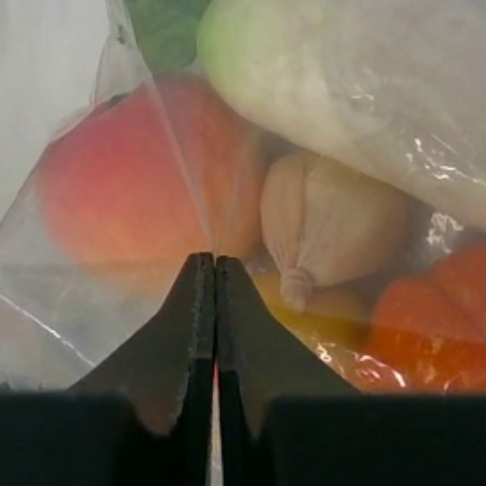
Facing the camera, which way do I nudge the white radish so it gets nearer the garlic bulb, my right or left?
right
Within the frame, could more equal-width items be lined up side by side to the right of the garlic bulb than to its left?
no
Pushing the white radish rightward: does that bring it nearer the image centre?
no
